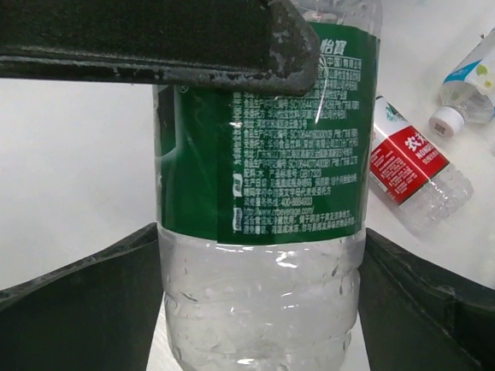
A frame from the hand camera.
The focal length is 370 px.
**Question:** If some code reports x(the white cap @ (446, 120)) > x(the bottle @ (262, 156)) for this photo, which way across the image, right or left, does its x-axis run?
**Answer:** right

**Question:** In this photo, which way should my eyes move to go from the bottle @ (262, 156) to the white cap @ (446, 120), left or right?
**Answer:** right

